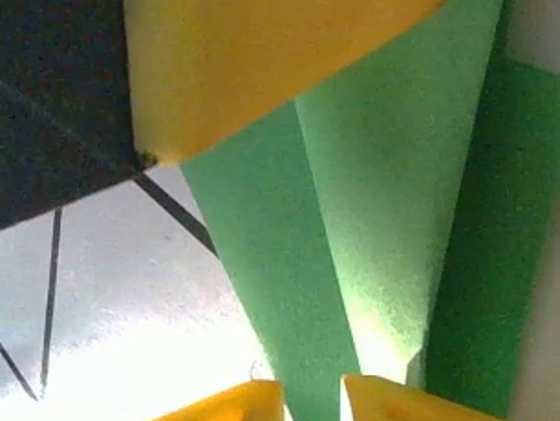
Input: Tell me the distance between the camera and the point at (374, 312).
Output: 4.2 inches
Input: In this image, which is closer: the point at (551, 352) or the point at (383, 26)?
Output: the point at (383, 26)
Input: Which sits closer to the camera, the point at (522, 284) or the point at (156, 403), in this frame?
Output: the point at (522, 284)
Input: How far would I have to move to get from the point at (412, 180) to the point at (374, 312) in a straight line?
Output: 0.9 inches
Input: please estimate depth for the point at (412, 180)
Output: 3.7 inches
Input: What's the z-distance of the point at (557, 191) from the camera?
Output: 3.3 inches
Input: Not the pixel distance, the real one: how far is the point at (551, 352) from the point at (383, 26)?
Output: 1.9 inches
